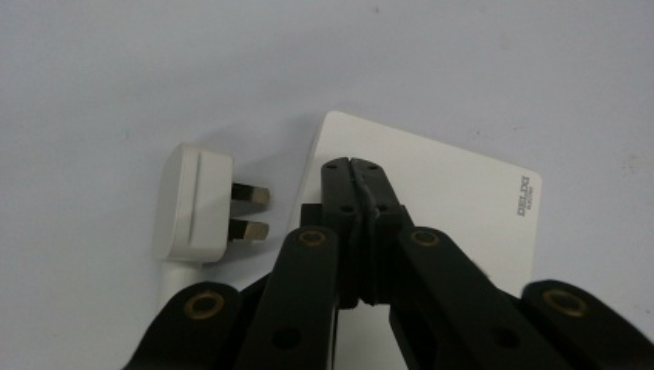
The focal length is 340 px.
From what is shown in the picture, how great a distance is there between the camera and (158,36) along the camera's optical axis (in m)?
0.14

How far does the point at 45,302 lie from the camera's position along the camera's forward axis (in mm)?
118

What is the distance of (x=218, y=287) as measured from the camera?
6.3 centimetres

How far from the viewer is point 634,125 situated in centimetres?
16.4

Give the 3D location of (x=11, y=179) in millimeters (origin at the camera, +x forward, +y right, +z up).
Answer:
(124, -118, 2)

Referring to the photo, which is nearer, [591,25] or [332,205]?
[332,205]

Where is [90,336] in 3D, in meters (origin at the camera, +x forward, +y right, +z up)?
(0.118, -0.084, -0.054)

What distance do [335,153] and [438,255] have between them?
58 millimetres

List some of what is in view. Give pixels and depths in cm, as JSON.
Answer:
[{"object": "power strip", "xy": [469, 198], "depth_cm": 11.9}]

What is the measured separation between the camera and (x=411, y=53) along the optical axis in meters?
0.16

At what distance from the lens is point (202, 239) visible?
0.10 meters

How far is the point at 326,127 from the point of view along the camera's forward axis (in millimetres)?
118

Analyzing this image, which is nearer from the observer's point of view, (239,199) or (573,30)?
(239,199)

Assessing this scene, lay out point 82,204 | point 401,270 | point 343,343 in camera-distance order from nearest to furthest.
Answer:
1. point 401,270
2. point 343,343
3. point 82,204

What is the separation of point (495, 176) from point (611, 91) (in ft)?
0.34

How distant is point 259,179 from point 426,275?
0.09 m

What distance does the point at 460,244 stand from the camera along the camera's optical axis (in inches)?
4.55

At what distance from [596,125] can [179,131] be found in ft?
0.63
